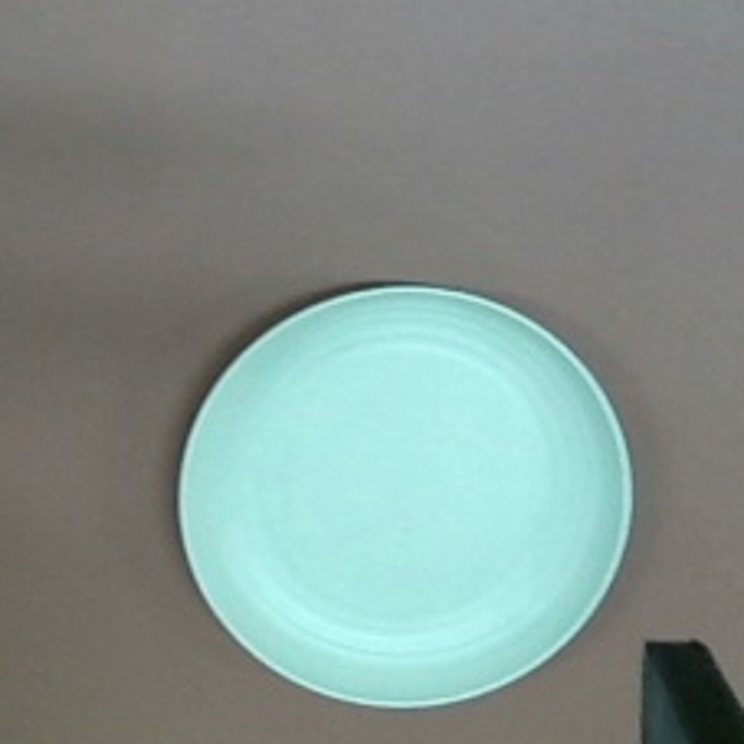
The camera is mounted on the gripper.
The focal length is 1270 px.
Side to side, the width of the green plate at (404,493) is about 0.222 metres.
